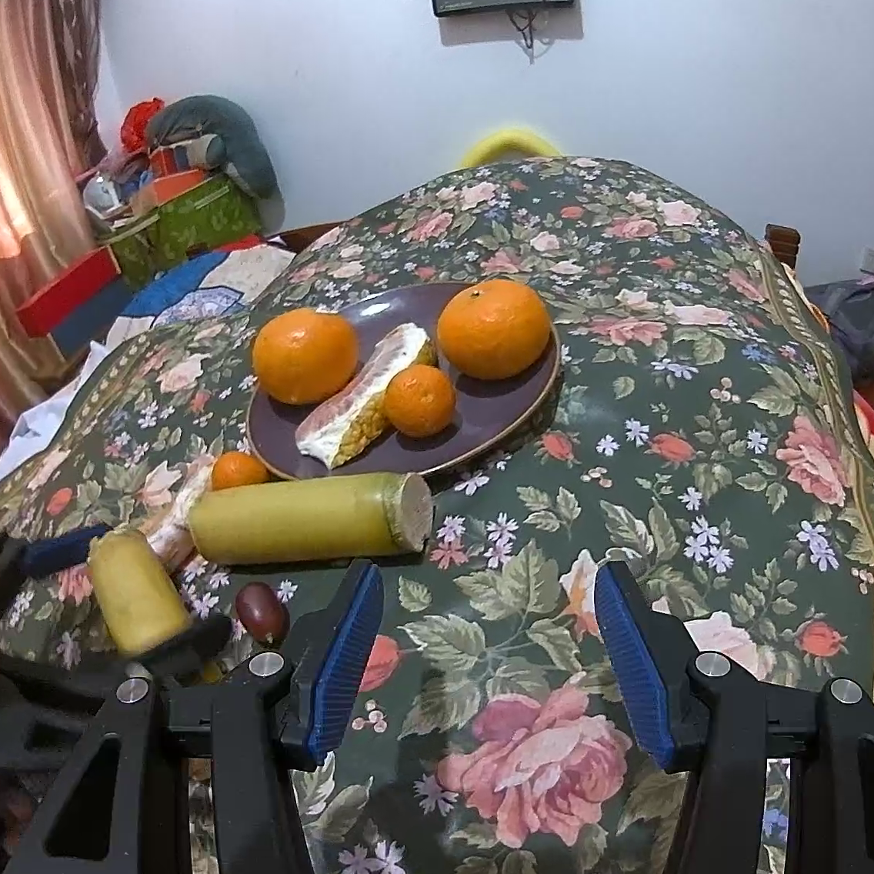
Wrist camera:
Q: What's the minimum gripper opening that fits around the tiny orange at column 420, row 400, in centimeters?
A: roughly 3.5 cm
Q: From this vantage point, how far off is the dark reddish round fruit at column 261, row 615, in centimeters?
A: About 16.5 cm.
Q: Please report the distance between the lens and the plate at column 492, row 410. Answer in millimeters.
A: Approximately 253 mm.
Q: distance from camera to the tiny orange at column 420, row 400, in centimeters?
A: 22.6 cm from the camera.
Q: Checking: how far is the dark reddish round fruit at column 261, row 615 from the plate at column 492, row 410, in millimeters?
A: Roughly 154 mm.
